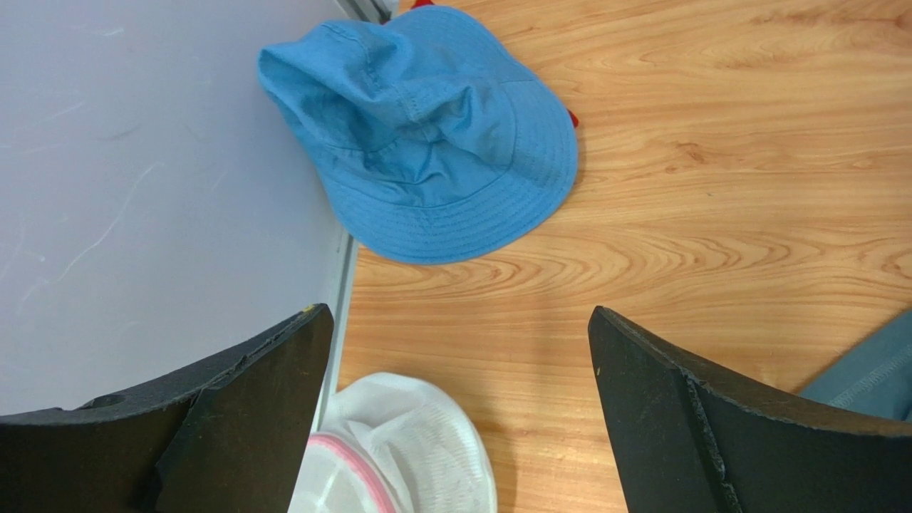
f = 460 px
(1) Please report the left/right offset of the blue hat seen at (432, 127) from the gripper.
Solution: 2.4 cm to the left or so.
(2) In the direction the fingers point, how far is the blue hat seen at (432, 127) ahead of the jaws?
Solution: 22.5 cm.
